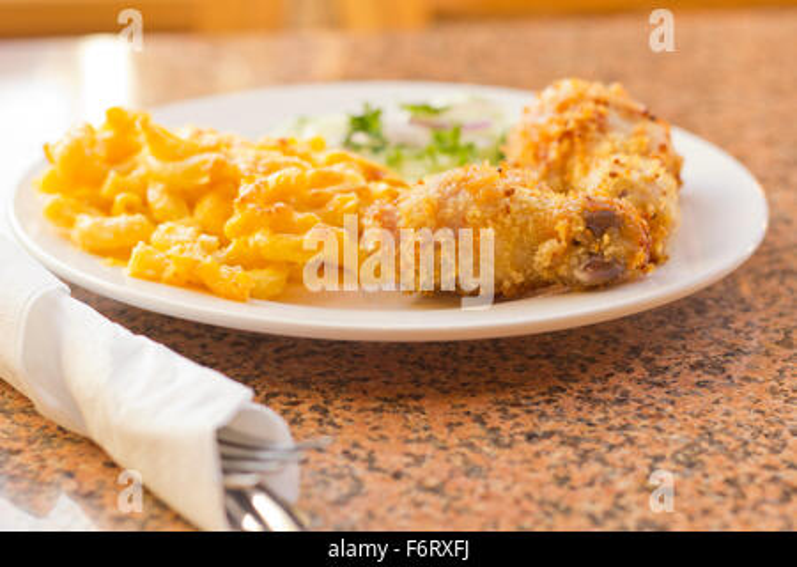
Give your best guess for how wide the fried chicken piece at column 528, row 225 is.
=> 4.1 cm
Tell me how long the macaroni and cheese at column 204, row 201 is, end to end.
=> 12.8 cm
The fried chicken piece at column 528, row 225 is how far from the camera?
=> 50.4 cm
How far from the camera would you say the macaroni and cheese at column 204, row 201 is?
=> 54.0 cm
